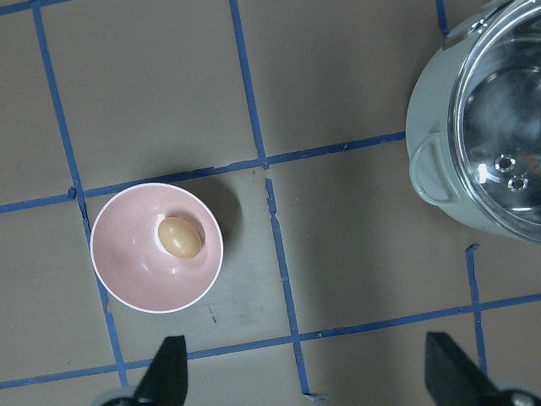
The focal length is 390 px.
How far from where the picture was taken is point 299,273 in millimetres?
508

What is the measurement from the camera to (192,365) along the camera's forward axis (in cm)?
52.6

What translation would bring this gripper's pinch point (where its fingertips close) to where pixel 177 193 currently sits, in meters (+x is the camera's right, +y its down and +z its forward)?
(-0.127, -0.069, 0.303)

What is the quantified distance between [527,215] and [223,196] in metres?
0.344

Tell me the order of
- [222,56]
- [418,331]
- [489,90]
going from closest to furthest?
[489,90] < [222,56] < [418,331]

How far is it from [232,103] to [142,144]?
123mm

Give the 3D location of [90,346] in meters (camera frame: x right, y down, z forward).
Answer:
(-0.246, 0.193, 0.523)

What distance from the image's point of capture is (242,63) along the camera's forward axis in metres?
0.477

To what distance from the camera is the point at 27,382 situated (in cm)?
53.1

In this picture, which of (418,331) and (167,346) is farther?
(418,331)

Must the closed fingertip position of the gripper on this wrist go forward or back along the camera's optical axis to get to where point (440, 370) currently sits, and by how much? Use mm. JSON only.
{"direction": "back", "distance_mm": 28}

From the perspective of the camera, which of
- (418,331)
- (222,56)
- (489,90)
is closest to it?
(489,90)

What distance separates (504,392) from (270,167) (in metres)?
0.401

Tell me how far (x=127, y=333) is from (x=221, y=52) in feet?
1.257

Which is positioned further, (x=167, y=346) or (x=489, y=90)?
(x=489, y=90)

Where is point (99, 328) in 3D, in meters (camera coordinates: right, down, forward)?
(-0.233, 0.168, 0.520)

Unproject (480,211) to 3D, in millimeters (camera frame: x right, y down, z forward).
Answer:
(189, 9, 359)

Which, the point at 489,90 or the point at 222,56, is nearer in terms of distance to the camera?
the point at 489,90

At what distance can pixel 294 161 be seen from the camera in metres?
0.491

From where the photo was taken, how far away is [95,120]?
1.598ft

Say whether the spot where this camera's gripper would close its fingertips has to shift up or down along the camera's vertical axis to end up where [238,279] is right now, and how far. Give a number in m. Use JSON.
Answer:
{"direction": "down", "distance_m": 0.042}

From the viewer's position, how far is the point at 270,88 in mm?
480

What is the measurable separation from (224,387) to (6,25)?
0.537 metres

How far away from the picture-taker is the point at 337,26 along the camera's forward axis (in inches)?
18.53

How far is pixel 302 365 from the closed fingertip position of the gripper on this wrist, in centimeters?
39.7

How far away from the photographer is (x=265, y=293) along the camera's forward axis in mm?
512

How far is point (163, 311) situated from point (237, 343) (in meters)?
0.123
